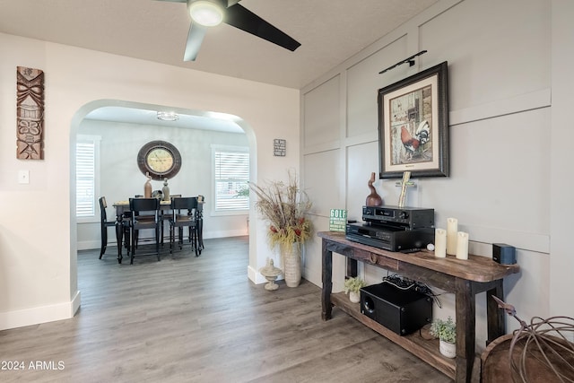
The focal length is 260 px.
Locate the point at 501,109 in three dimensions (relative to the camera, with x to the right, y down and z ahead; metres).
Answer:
(1.25, -0.47, 1.52)

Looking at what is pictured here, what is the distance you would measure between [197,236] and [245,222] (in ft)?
5.68

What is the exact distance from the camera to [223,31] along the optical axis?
2.21m

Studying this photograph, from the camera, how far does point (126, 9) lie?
6.32ft

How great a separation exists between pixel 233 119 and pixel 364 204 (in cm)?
190

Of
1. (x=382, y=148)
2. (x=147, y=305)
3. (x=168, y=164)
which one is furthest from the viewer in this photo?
(x=168, y=164)

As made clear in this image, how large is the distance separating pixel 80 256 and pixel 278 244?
358cm

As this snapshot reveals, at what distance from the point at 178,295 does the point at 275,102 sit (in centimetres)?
257

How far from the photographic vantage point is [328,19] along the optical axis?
2.05 m

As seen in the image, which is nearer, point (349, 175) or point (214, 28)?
point (214, 28)

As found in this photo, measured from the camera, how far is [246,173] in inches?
258

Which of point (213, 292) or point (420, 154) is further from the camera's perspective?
point (213, 292)

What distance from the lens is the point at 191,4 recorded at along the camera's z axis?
4.50 feet

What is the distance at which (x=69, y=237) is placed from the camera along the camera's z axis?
2434mm

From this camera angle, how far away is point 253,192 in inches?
131

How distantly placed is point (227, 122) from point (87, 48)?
2.90m

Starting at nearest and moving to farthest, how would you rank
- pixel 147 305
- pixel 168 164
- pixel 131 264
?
pixel 147 305, pixel 131 264, pixel 168 164

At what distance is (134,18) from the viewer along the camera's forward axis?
2035mm

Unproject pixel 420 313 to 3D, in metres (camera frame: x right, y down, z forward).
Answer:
(0.94, 0.86, 1.84)

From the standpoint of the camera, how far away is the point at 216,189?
20.2 feet

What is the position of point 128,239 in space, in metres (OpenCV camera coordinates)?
(-2.83, 0.85, 4.68)

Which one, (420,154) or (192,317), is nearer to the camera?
(420,154)

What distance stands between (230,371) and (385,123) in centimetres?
217
